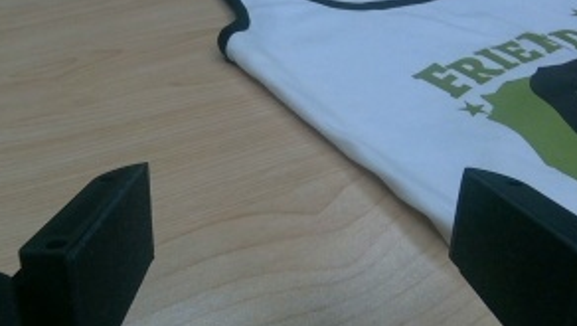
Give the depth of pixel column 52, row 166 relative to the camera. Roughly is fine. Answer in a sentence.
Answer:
In this image, the depth of pixel column 52, row 166 is roughly 175mm.
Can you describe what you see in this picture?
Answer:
A white garment with dark trim and a green and dark print lies on a light wood-grain surface, with my two black gripper fingers at the lower edges of the view.
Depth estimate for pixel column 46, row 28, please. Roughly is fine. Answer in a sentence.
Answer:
From where the picture was taken, pixel column 46, row 28 is about 268mm away.
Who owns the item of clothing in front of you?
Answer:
I can't tell from the photo.
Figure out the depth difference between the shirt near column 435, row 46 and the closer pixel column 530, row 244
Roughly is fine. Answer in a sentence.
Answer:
Along the depth axis, the shirt near column 435, row 46 lies beyond pixel column 530, row 244 by 182mm.
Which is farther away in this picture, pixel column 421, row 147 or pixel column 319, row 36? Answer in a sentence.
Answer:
Between pixel column 421, row 147 and pixel column 319, row 36, the greater distance from the camera belongs to pixel column 319, row 36.
